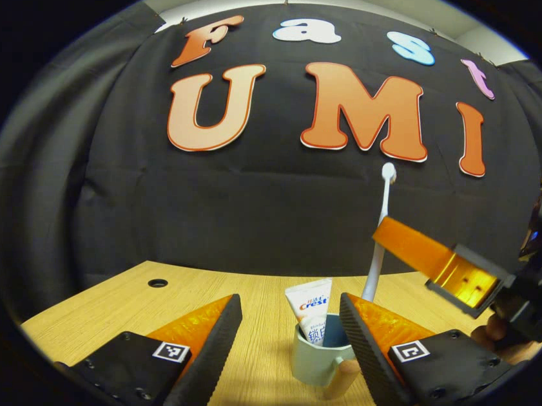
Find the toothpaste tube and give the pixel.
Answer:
[312, 307]

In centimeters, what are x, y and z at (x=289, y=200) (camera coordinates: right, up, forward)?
(5.2, 0.8, 57.1)

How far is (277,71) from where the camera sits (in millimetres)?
548

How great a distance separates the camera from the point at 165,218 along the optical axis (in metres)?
0.609

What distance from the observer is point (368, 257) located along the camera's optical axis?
1.860 ft

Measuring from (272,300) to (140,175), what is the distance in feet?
2.011

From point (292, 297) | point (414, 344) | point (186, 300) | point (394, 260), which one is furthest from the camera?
point (394, 260)

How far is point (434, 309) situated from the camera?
0.327 meters

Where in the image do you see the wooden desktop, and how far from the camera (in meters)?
[135,314], 0.307 meters

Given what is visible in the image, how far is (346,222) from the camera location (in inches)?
22.22

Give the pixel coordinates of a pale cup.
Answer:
(311, 361)

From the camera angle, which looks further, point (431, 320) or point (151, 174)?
point (151, 174)

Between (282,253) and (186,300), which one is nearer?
(186,300)

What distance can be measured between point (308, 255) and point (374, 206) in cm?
25.8

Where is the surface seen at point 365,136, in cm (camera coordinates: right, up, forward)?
(26.9, 22.6, 53.0)

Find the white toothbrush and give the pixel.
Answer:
(376,267)

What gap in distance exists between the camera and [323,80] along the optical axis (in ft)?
1.745

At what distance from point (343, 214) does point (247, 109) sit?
45.2cm

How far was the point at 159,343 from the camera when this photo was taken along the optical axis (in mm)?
64

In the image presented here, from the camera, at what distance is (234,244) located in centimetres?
59.6

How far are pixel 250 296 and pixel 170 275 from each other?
27.8 cm
